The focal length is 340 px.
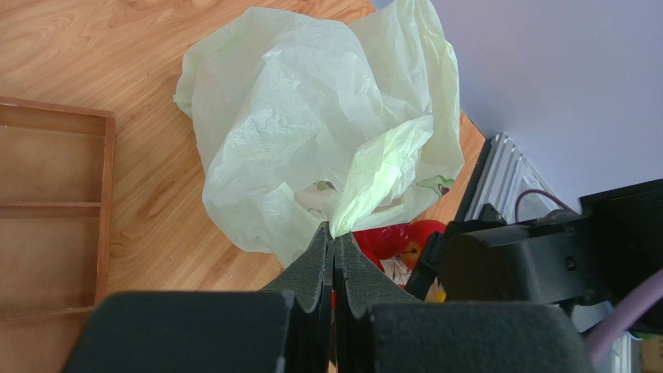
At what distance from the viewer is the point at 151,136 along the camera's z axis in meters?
0.365

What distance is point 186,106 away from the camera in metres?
0.380

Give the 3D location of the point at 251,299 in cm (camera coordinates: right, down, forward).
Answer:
(-0.8, 1.1, 3.4)

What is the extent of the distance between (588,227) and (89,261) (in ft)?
1.308

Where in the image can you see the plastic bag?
[311, 117]

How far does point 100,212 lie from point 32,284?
0.083 m

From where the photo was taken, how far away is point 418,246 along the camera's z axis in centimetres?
45.5

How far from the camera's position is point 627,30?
0.527 meters

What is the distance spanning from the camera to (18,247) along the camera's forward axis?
28.2 centimetres

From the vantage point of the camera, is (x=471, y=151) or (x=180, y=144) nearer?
(x=180, y=144)

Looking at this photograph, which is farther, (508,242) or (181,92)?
(181,92)

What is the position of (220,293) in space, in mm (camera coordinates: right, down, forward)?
(-12, 11, 34)

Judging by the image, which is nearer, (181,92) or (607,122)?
(181,92)

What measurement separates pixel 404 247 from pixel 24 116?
41.0cm

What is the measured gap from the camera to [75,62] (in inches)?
13.58

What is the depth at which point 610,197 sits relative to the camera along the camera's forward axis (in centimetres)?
20.1

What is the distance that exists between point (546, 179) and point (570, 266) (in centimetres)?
71.2

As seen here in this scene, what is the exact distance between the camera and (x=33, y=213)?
0.279m
